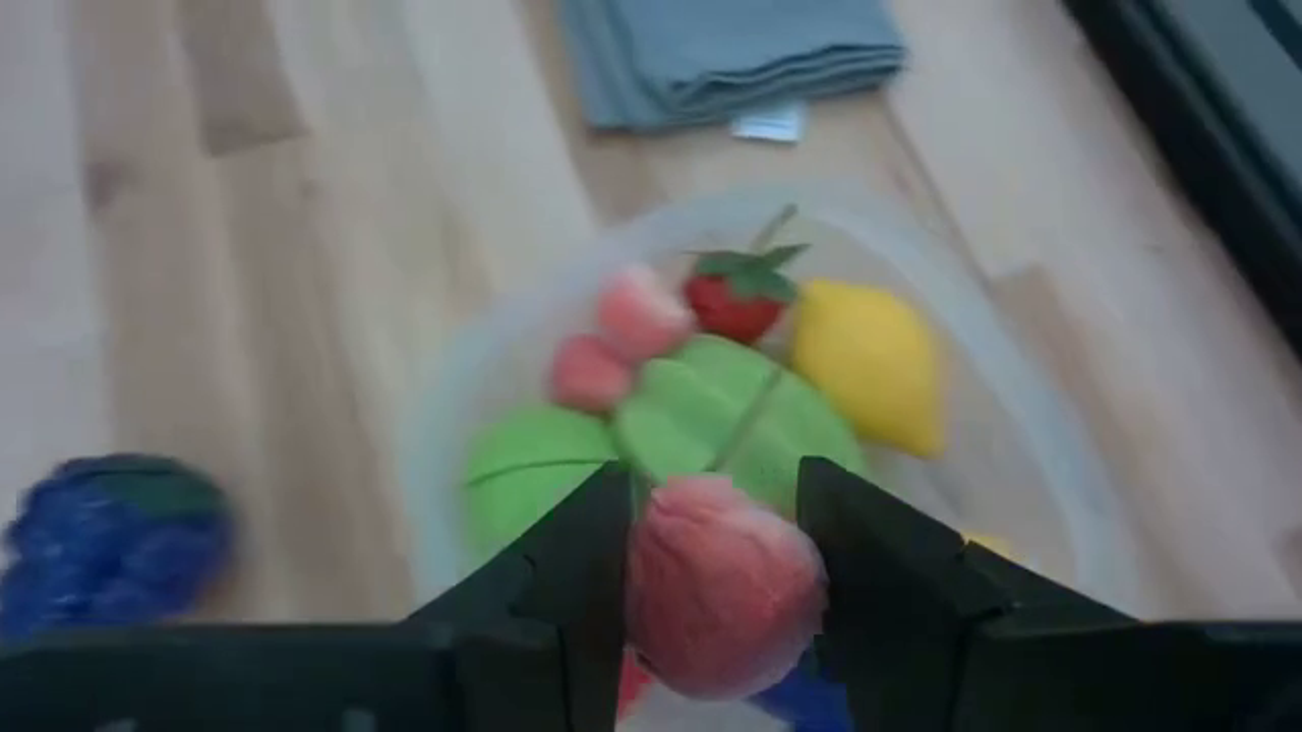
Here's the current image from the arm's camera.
> Between the lemon near [865, 354] and the small pink fruit near [590, 383], which one is actually bigger?
The lemon
> If you use the small pink fruit near [590, 383] as a reference, is the lemon near [865, 354] on the left or the right in the photo?
Right
